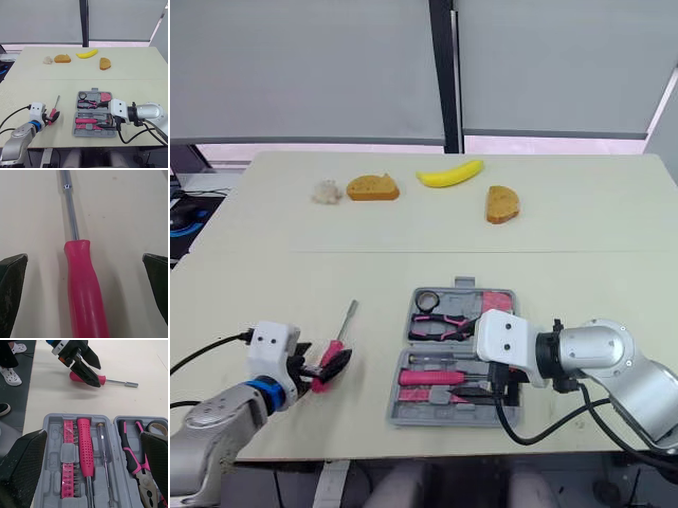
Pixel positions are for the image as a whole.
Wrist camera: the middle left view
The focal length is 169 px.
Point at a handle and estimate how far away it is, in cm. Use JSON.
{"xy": [83, 285], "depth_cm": 9.9}
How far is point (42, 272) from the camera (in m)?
0.12
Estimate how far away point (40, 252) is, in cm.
12.9
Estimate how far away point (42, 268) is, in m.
0.12
